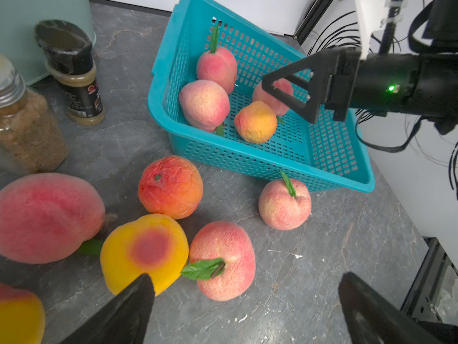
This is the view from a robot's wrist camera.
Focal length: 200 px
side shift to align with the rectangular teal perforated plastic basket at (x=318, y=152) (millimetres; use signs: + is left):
-158
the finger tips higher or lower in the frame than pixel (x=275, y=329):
higher
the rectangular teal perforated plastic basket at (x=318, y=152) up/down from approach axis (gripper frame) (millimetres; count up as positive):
-72
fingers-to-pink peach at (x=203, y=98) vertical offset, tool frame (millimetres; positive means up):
47
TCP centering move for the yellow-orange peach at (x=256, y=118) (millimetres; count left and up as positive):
(-17, 14)
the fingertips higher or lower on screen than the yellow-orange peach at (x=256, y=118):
lower
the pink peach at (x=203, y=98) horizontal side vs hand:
left
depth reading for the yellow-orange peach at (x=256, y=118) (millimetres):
315
